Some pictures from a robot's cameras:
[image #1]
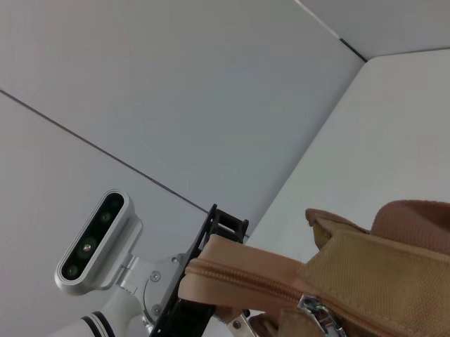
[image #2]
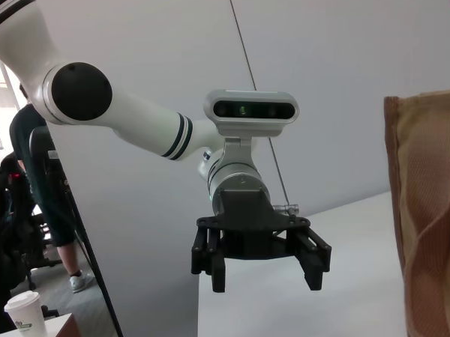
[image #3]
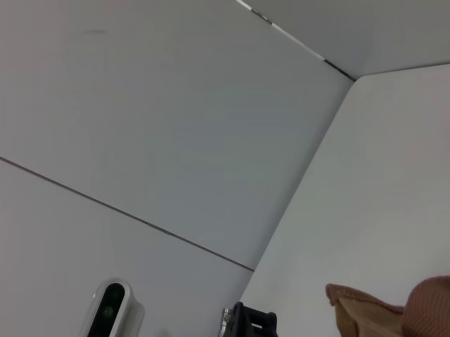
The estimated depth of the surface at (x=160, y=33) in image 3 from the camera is 26 in.
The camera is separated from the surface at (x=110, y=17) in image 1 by 26 in.
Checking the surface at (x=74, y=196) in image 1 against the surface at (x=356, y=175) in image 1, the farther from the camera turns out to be the surface at (x=74, y=196) in image 1.
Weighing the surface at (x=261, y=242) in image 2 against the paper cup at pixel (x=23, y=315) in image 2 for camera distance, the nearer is the surface at (x=261, y=242) in image 2.
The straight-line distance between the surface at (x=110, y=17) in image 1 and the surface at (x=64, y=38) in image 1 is 3 in.
